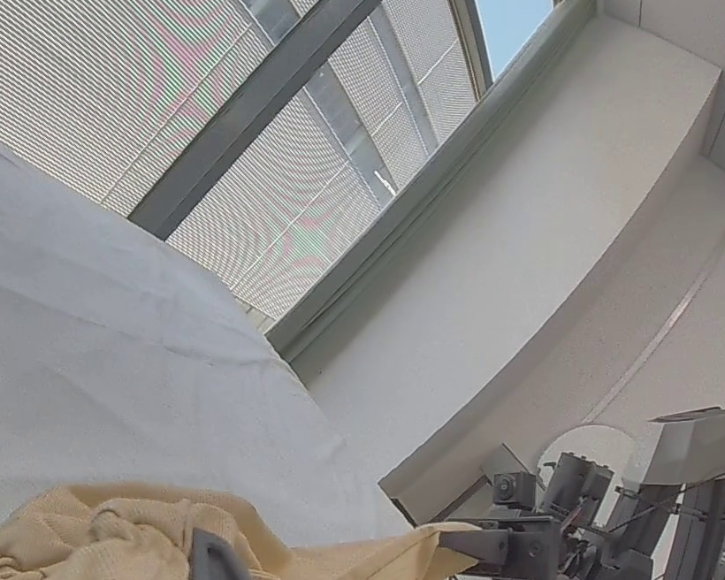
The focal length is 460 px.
Estimate the distance from the camera to the surface at (465, 309). Tell me briefly. Depth: 2.26m.
Estimate the distance from the camera to the surface at (178, 133). Tell me briefly. Depth: 1.41m.
Estimate the distance from the camera to the surface at (300, 160). Tell me briefly. Depth: 1.78m.
Estimate the distance from the camera to the surface at (246, 240). Tell me briefly. Depth: 1.82m.
